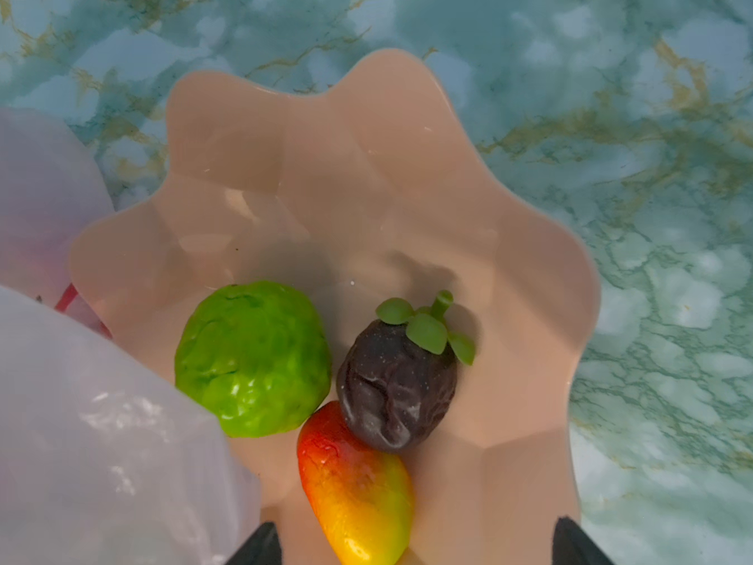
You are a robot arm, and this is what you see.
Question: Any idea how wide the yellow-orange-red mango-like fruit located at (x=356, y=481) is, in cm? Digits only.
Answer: 4.6

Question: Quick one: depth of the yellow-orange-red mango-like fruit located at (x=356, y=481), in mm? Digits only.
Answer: 171

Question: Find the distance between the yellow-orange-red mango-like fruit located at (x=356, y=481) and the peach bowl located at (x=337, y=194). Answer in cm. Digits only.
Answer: 12.9

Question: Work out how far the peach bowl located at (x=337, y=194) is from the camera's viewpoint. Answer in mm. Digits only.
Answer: 184

